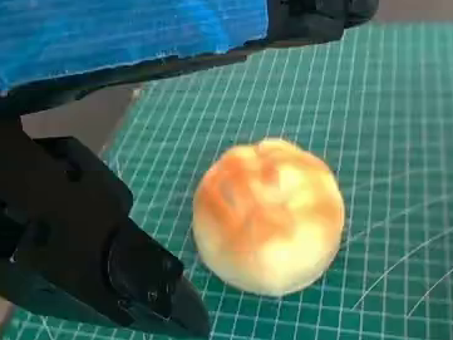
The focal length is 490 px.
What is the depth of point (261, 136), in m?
0.321
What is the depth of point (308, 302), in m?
0.236
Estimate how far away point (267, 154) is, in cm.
23.9
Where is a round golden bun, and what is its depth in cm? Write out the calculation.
Pixel: (269, 215)
Edge pixels: (267, 139), (267, 295)
Apparent size = 295 - 139 = 156 px
Real size ≈ 7.5 cm
Depth = focal length × real size / apparent size = 490 × 7.5 / 156 = 23.6 cm
